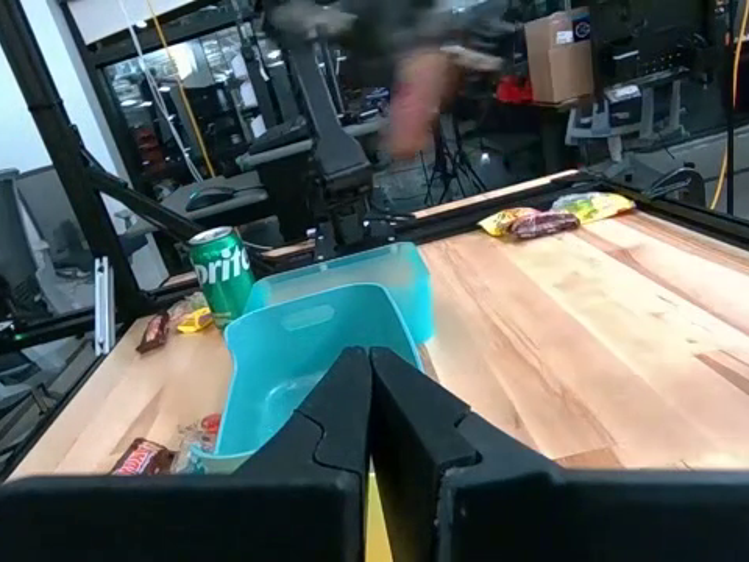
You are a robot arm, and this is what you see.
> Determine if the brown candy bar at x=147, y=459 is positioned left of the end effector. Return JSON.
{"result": true}
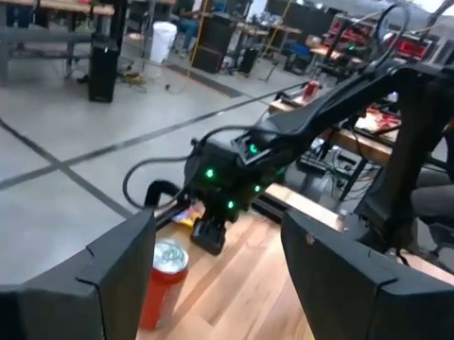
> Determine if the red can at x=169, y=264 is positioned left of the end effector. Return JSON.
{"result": true}
